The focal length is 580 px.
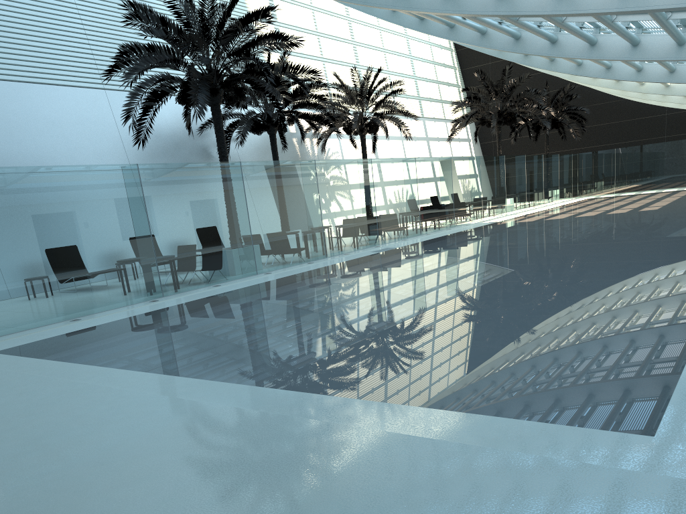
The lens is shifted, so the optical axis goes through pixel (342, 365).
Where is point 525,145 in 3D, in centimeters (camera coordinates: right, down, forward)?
(1225, -1477, 3918)

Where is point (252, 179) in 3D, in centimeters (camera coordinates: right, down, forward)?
(-215, -444, 1395)

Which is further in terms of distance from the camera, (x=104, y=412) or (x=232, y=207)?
(x=232, y=207)

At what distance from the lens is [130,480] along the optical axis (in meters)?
3.64

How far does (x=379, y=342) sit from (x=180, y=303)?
19.7ft

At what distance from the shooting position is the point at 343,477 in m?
3.37

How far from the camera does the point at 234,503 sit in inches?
126

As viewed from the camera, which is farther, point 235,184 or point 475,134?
point 475,134

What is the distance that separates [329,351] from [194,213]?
299 inches

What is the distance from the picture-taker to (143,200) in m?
11.6

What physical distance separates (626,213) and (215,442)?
20852 millimetres

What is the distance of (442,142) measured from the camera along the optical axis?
36.4 metres

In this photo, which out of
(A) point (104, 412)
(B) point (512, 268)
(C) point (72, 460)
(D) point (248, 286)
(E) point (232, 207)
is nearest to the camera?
(C) point (72, 460)

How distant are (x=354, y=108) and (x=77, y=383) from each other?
21.3 metres

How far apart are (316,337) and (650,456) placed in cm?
446

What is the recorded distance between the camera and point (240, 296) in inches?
444

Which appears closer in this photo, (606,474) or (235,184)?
(606,474)

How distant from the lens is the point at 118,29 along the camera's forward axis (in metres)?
19.1

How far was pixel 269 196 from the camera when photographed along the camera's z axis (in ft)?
47.4

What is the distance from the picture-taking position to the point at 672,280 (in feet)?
26.5

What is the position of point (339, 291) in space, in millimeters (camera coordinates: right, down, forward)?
(-54, -1336, 10517)

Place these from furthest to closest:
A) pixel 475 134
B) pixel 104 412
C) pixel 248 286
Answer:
pixel 475 134 > pixel 248 286 > pixel 104 412

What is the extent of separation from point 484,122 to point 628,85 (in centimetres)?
686
